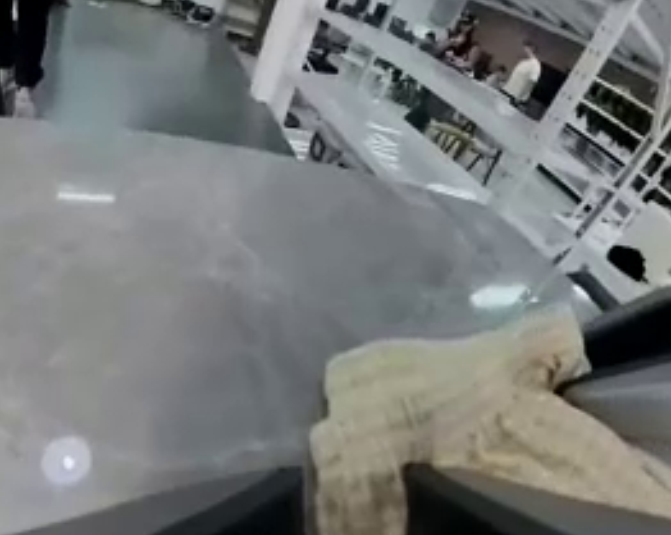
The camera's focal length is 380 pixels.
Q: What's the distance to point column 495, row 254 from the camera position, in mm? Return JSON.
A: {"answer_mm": 286}
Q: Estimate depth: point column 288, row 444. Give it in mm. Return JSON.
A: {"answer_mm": 119}
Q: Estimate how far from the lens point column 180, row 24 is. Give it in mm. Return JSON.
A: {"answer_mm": 3804}
